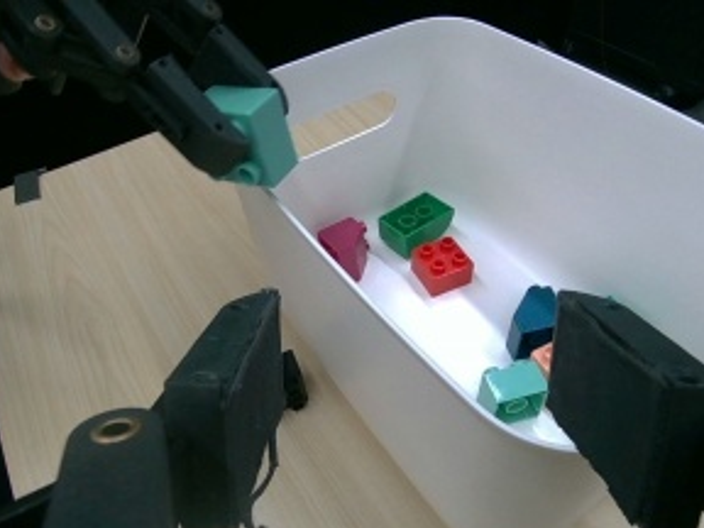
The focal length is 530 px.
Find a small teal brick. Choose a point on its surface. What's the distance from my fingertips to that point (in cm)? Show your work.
Where the fingertips would meet: pixel (412, 323), depth ≈ 11.2 cm
Small teal brick: pixel (514, 385), depth ≈ 28.6 cm
Ahead = object depth - fingertip depth = 28.6 - 11.2 = 17.4 cm
Right of the fingertips ≈ 6.9 cm
Down from the fingertips ≈ 4.3 cm
Distance = √(ahead² + right² + down²) = √(17.4² + 6.9² + 4.3²) = 19.2 cm
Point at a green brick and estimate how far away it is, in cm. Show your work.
Pixel: (411, 226)
Edge pixels: (387, 242), (444, 203)
Size in pixels = √((444 - 387)² + (242 - 203)²) = 69 px
Real size ≈ 5.3 cm
Distance from the camera = focal length · real size / size in pixels = 530 · 5.3 / 69 = 40.7 cm
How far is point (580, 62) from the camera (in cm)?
176.4
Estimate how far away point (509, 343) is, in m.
0.332
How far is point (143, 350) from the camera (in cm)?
35.6
